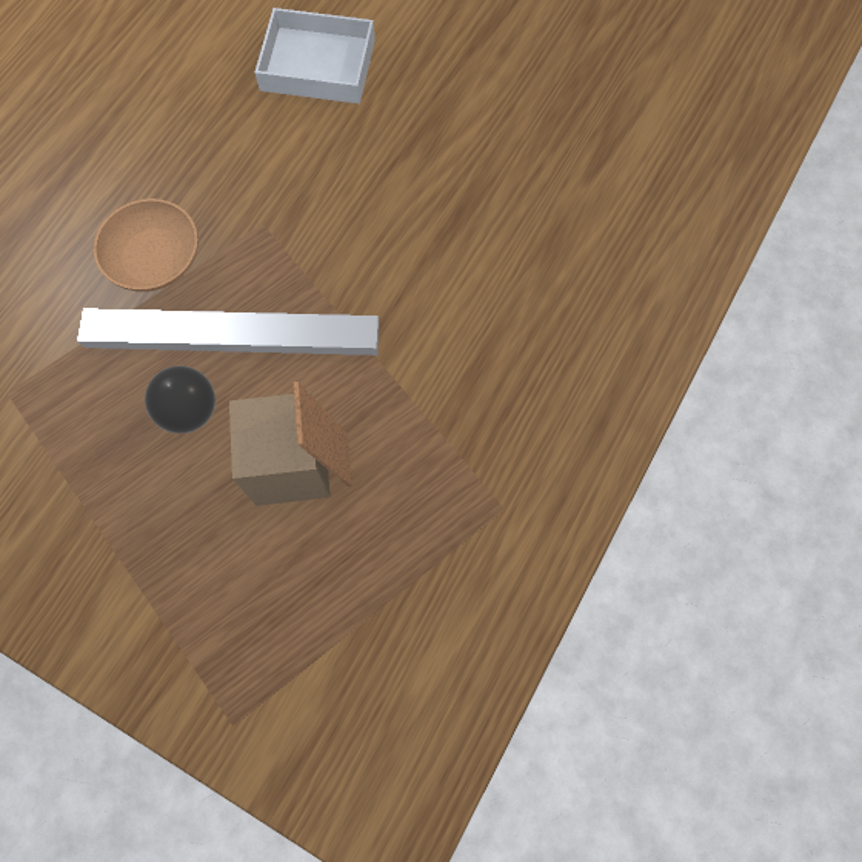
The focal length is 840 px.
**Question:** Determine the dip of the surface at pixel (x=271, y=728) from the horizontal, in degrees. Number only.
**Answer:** 0

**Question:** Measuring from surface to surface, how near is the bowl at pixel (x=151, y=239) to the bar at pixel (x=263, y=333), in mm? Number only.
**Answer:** 16

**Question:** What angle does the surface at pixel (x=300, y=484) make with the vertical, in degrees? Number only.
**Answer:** 0

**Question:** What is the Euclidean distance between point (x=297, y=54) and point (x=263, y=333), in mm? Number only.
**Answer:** 317

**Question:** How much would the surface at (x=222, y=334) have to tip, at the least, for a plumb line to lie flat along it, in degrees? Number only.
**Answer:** 90

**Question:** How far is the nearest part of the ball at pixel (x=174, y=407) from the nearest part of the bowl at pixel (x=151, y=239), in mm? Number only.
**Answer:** 83

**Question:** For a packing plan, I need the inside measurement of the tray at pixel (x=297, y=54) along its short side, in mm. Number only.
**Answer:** 76

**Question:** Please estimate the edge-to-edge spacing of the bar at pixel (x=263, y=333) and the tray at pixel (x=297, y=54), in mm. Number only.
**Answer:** 240

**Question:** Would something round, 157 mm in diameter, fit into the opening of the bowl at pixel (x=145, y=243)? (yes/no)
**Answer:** No

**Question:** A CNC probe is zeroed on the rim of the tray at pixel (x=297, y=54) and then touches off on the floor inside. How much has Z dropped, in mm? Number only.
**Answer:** 23

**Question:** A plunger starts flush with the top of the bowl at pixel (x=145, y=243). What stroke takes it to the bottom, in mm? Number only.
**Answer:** 21

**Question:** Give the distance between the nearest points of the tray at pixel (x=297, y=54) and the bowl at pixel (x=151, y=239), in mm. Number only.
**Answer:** 162

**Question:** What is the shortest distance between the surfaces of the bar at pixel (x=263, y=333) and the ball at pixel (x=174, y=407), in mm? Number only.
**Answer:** 31

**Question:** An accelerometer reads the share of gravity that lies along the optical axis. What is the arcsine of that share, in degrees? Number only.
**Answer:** 71

